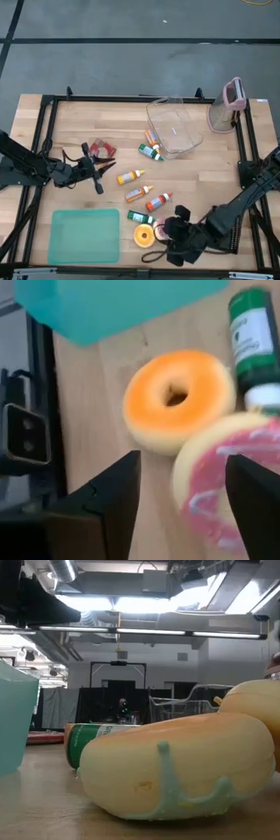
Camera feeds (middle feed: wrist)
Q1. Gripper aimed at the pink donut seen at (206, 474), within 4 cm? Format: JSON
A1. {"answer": true}

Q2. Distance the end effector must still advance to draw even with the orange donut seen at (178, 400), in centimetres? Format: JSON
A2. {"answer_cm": 9}

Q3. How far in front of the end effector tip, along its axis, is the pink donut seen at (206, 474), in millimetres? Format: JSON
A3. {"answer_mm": 17}

